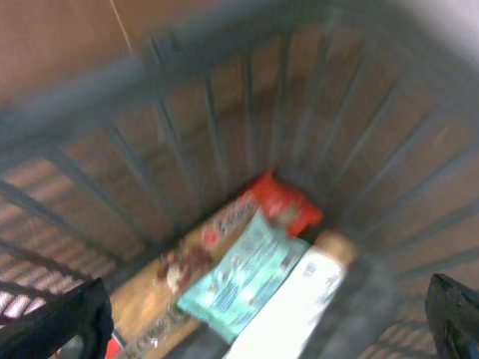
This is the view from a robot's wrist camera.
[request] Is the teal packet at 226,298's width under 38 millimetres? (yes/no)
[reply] No
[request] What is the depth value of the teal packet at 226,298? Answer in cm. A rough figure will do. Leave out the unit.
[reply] 34
